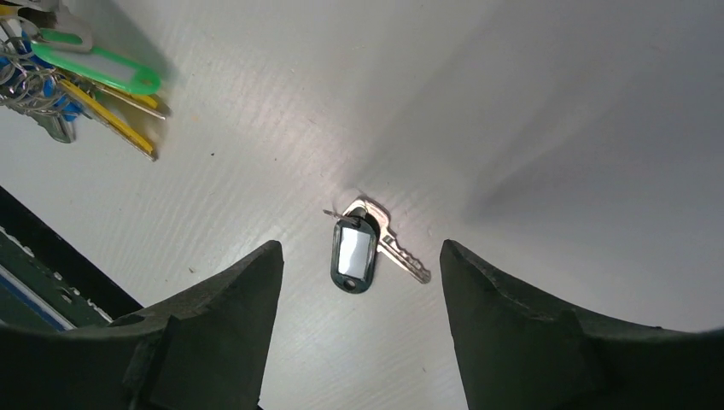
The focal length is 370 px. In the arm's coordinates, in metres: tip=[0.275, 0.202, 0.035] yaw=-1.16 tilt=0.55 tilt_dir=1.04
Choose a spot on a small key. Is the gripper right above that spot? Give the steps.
Small key: pixel (388, 247)
Going straight down, the gripper lands at: (381, 216)
Error right in the picture ≈ 0.004 m
Error up in the picture ≈ -0.016 m
Picture right, in the arm's axes = (cos(yaw), sin(yaw)) = (cos(-1.16), sin(-1.16)) = (0.399, -0.917)
Picture up, in the arm's axes = (-sin(yaw), cos(yaw)) = (0.917, 0.399)
Move = error right × picture right + error up × picture up = 0.004 × (0.399, -0.917) + (-0.016) × (0.917, 0.399) = (-0.013, -0.010) m
New position = tip + move = (0.275, 0.202) + (-0.013, -0.010) = (0.262, 0.192) m
Length of the move = √((-0.013)² + (-0.010)²) = 0.016 m
Lined up (within 0.02 m)? 0.016 < 0.02, so yes
